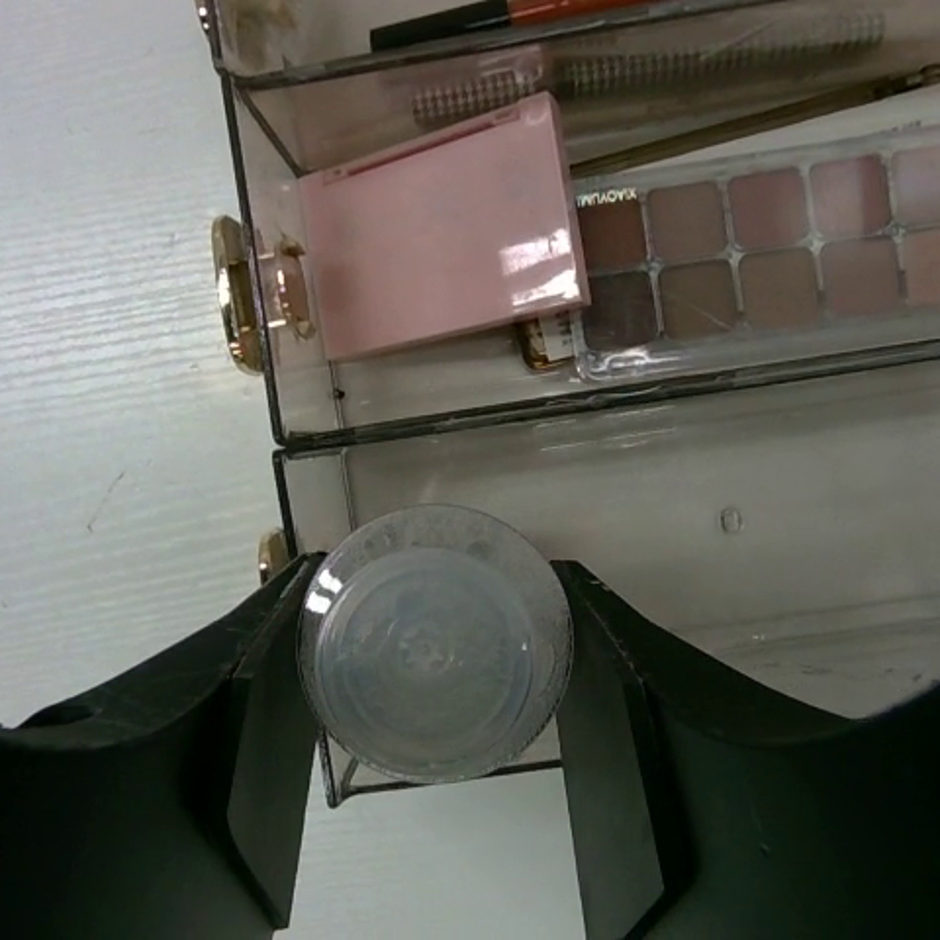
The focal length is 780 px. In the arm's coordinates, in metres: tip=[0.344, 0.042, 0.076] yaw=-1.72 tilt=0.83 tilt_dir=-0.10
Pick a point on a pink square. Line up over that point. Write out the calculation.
Pink square: pixel (433, 226)
Going straight down, the gripper lands at: (435, 574)
Offset right in the picture ≈ -0.003 m
Offset up in the picture ≈ 0.080 m
Picture right, in the arm's axes = (cos(yaw), sin(yaw)) = (cos(-1.72), sin(-1.72)) = (-0.149, -0.989)
Picture up, in the arm's axes = (-sin(yaw), cos(yaw)) = (0.989, -0.149)
Move = offset right × picture right + offset up × picture up = -0.003 × (-0.149, -0.989) + 0.080 × (0.989, -0.149) = (0.080, -0.009) m
New position = tip + move = (0.344, 0.042) + (0.080, -0.009) = (0.424, 0.033) m
Distance to move = √(0.080² + (-0.009)²) = 0.081 m
Already lined up (within 0.02 m)? 0.081 ≥ 0.02, so no
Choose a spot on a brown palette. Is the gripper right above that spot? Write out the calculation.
Brown palette: pixel (796, 216)
Going straight down, the gripper lands at: (435, 574)
Offset right in the picture ≈ 0.090 m
Offset up in the picture ≈ 0.083 m
Picture right, in the arm's axes = (cos(yaw), sin(yaw)) = (cos(-1.72), sin(-1.72)) = (-0.149, -0.989)
Picture up, in the arm's axes = (-sin(yaw), cos(yaw)) = (0.989, -0.149)
Move = offset right × picture right + offset up × picture up = 0.090 × (-0.149, -0.989) + 0.083 × (0.989, -0.149) = (0.069, -0.101) m
New position = tip + move = (0.344, 0.042) + (0.069, -0.101) = (0.413, -0.059) m
Distance to move = √(0.069² + (-0.101)²) = 0.122 m
Lined up (within 0.02 m)? 0.122 ≥ 0.02, so no
